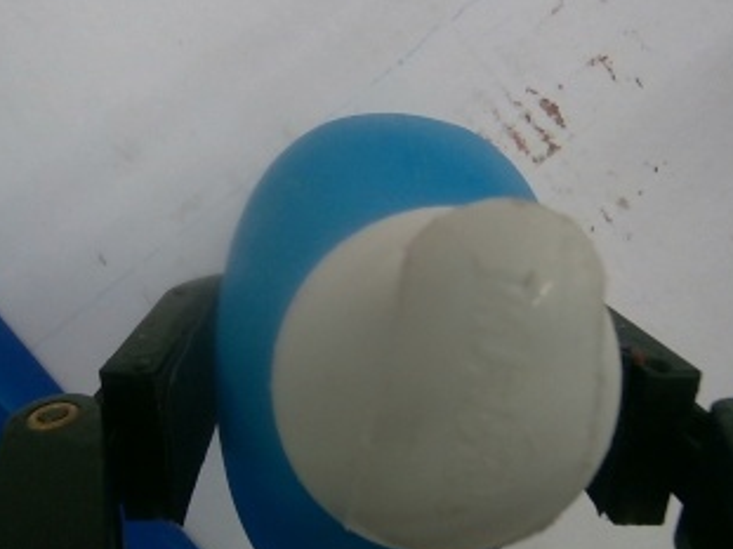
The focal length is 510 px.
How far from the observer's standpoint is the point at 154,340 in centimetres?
7.5

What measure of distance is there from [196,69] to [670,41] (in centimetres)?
22.1

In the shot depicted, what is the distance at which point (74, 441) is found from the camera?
0.194ft

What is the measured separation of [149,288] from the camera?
0.731 feet

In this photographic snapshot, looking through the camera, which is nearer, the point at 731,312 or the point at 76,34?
the point at 76,34

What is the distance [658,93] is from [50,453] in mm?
283

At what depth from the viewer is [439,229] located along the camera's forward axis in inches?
1.35

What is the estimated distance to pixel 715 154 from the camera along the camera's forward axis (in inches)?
10.11

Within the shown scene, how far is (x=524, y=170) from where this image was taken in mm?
244

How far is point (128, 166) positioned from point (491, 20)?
17.9 cm

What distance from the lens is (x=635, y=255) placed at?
25.2 cm

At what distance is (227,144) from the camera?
227 mm

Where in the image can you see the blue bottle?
[342, 196]

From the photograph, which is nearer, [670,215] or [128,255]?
[128,255]

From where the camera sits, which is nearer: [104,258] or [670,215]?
[104,258]

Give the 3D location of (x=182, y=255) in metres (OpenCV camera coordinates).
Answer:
(-0.083, -0.009, 0.225)

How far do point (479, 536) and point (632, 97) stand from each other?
264 mm

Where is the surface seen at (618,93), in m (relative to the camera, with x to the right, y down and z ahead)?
(0.117, -0.085, 0.250)
